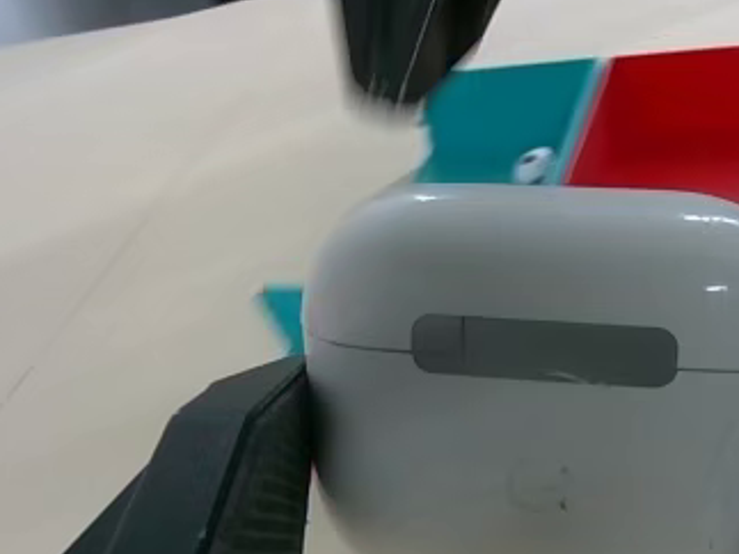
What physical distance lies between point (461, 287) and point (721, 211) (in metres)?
0.025

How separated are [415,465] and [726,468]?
31 mm

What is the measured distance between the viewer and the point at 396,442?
0.092 meters

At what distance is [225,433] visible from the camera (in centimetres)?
8.1

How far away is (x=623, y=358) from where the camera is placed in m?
0.083

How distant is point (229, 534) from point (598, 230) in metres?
0.042

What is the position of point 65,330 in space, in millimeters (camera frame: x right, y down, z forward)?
(-118, 22, 367)

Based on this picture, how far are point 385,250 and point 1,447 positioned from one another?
0.852 ft

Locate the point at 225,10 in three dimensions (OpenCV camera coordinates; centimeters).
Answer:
(-12.3, -23.0, 81.5)

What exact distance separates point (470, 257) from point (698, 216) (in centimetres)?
2.1

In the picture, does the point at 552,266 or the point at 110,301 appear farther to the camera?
the point at 110,301

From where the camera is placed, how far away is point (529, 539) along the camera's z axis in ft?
0.294

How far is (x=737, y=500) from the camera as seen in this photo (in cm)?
8.3

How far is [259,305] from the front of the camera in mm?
343

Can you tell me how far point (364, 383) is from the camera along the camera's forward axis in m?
0.091

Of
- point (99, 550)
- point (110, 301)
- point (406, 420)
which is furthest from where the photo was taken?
point (110, 301)

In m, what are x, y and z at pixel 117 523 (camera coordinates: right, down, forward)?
(-0.019, 0.019, 0.070)

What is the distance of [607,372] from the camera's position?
0.083 m

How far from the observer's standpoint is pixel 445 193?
0.089m

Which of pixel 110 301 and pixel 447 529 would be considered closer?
pixel 447 529

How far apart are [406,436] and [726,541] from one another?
34 millimetres

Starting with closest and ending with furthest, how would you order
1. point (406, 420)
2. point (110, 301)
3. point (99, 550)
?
point (99, 550)
point (406, 420)
point (110, 301)
